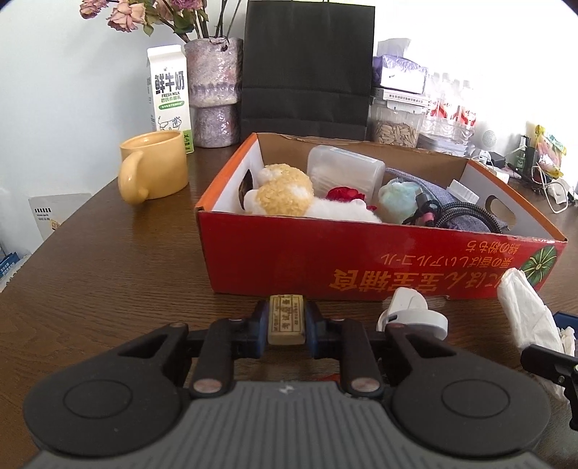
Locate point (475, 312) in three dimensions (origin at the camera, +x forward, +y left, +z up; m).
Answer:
(0.180, -0.157, -0.061)

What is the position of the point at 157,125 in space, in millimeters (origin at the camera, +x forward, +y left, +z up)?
(437, 247, 220)

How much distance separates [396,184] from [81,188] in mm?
930

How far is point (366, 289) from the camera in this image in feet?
0.605

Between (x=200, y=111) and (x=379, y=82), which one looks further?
(x=200, y=111)

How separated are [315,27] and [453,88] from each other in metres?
0.376

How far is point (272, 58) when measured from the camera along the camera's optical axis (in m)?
0.434

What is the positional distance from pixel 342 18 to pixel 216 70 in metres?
0.265

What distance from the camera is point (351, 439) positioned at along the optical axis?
0.041m

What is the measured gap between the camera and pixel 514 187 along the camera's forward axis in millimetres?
492

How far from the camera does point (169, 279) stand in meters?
0.209

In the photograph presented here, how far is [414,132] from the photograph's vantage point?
0.491 m

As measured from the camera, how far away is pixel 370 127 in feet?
1.694

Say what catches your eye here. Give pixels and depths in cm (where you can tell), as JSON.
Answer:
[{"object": "dark brown wooden table", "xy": [108, 260], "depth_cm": 22.4}, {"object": "black paper bag", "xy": [307, 69], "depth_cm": 44.1}, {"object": "clear plastic lidded container", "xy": [345, 170]}, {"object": "white-and-tan plush toy", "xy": [285, 197], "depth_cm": 20.6}, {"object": "small cream rectangular eraser block", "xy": [285, 319], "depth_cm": 13.1}, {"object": "yellow ceramic mug", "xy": [155, 166], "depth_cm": 30.6}]

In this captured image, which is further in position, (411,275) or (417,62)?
(417,62)

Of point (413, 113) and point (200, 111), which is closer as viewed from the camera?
point (413, 113)

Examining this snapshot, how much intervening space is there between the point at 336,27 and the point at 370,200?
379 millimetres

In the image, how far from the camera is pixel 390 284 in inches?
7.09
